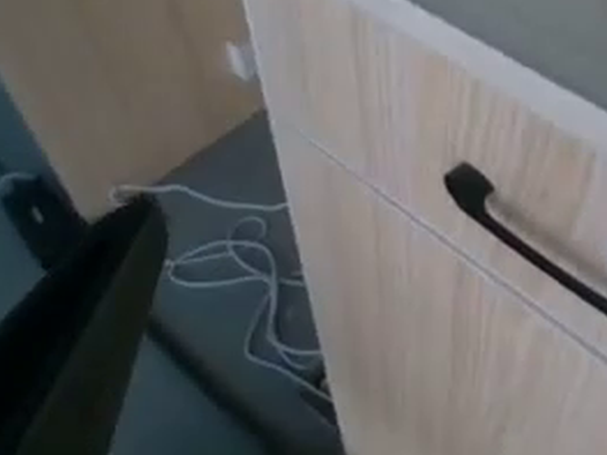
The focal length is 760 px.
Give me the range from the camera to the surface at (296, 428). 121.6 cm
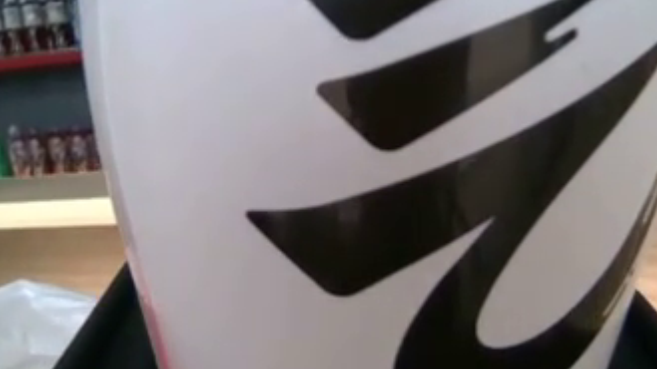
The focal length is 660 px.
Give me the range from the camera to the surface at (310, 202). 6.1 cm
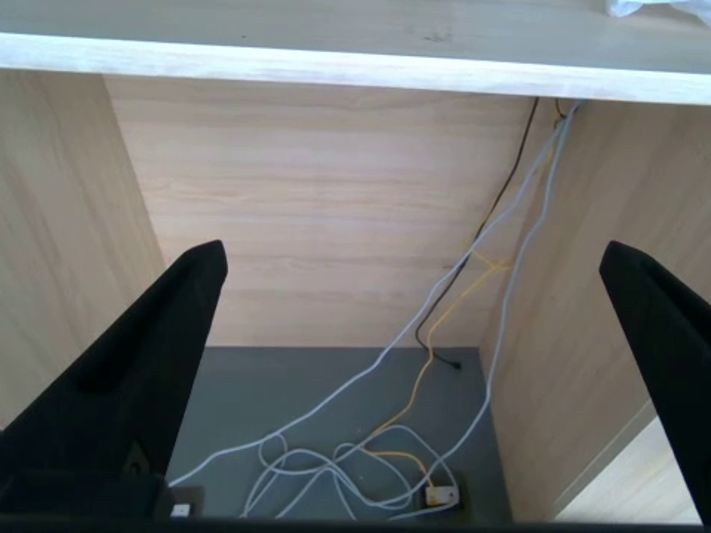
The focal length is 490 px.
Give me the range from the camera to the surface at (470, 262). 103.7 cm
